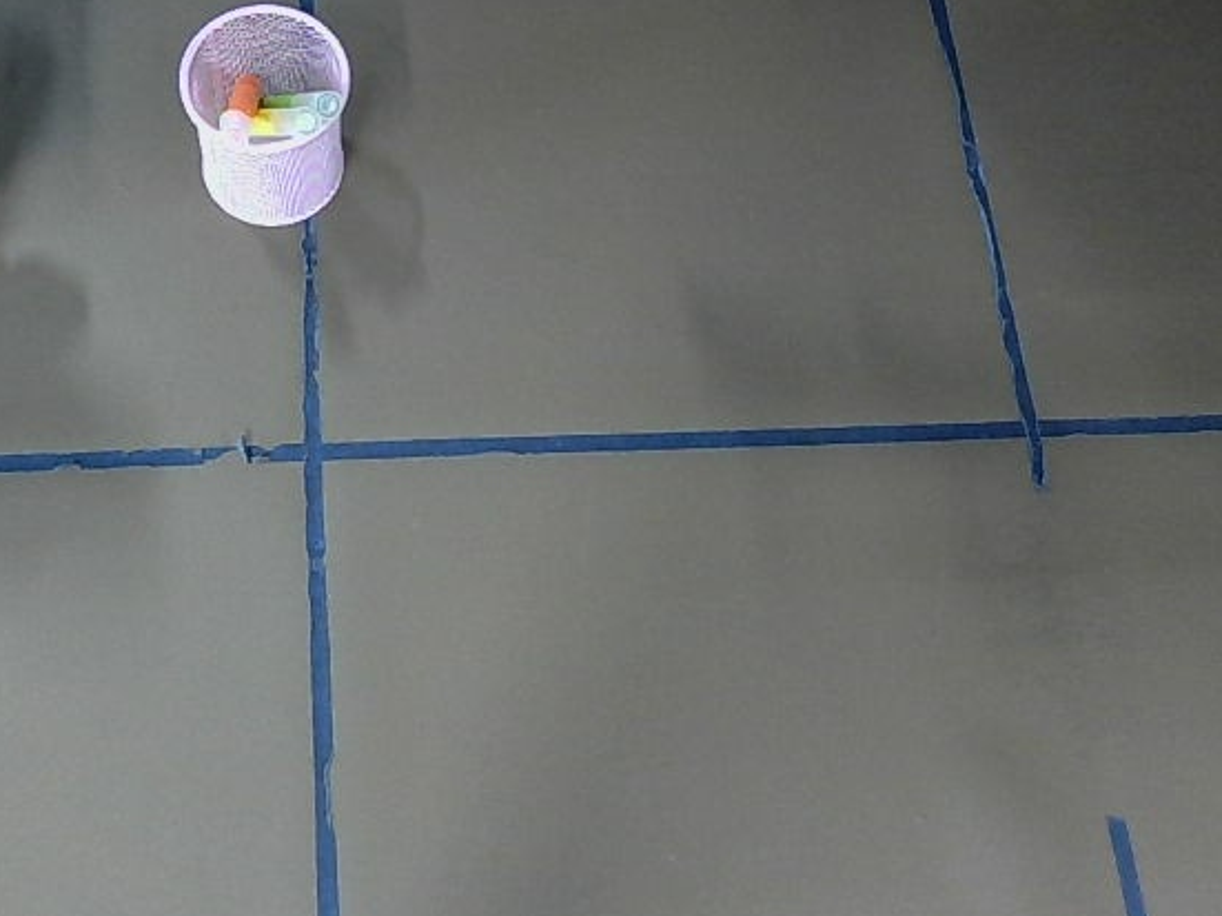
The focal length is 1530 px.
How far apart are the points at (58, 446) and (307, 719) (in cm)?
20.0
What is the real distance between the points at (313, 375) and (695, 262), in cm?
23.2
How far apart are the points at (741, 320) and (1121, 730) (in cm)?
28.9
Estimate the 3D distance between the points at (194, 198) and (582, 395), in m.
0.252
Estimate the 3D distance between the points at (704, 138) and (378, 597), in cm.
34.0
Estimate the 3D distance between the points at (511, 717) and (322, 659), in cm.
10.1
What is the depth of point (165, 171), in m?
0.905
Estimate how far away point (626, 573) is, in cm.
81.7
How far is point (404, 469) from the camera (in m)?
0.831
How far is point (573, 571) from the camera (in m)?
0.814
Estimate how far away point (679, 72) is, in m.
0.945
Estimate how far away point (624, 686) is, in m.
0.789
